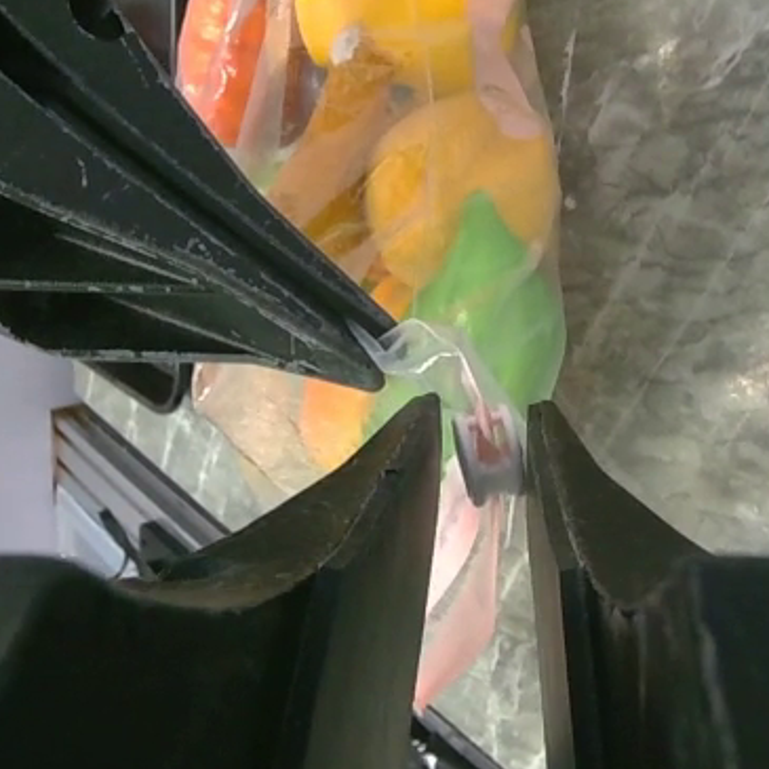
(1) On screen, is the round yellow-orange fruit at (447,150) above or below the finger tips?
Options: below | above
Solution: above
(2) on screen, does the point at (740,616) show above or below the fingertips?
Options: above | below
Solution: below
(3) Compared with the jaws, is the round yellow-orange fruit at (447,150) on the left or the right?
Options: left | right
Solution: left
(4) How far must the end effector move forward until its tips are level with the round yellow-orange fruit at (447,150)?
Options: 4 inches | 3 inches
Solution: 4 inches
